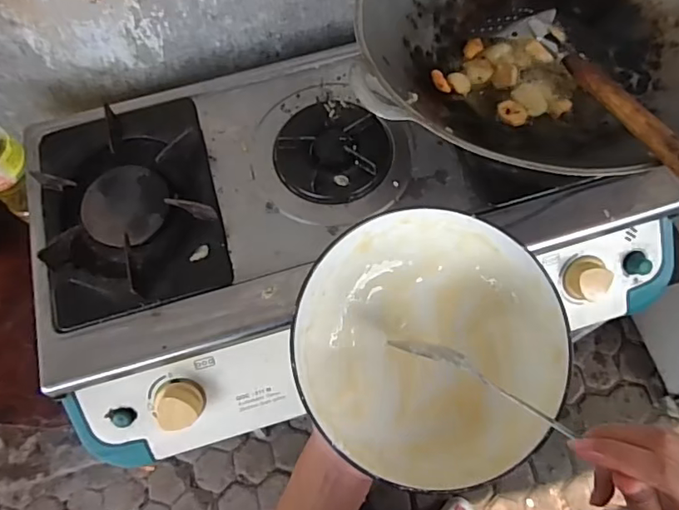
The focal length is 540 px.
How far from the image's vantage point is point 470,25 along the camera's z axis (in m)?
0.627

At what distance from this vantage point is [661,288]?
64.1 cm

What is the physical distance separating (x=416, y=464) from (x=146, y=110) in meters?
0.548

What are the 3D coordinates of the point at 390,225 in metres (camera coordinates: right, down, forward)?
(0.035, -0.020, 0.366)

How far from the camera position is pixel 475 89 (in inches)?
23.51

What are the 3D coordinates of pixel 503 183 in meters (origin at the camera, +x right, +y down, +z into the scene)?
(0.187, -0.081, 0.606)

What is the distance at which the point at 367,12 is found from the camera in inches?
21.74

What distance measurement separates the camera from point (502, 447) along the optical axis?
0.339 meters

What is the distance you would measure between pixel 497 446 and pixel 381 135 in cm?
40.9

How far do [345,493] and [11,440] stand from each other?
132.0cm

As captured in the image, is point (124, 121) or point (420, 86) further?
point (124, 121)

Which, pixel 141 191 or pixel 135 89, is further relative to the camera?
pixel 135 89

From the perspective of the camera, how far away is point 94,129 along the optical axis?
0.675m

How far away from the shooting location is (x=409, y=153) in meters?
0.638

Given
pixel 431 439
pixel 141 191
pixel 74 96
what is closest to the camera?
pixel 431 439

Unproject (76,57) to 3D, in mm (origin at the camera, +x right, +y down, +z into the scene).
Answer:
(-331, -250, 695)

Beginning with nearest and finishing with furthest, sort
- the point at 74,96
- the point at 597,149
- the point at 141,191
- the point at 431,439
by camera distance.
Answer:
the point at 431,439, the point at 597,149, the point at 141,191, the point at 74,96

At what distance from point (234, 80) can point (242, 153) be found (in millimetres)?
116

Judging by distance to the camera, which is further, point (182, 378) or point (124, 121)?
point (124, 121)

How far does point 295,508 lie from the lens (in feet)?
1.190

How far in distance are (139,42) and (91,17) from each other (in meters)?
0.061

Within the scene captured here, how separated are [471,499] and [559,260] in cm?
87.8

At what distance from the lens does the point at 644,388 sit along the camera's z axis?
1.333 metres
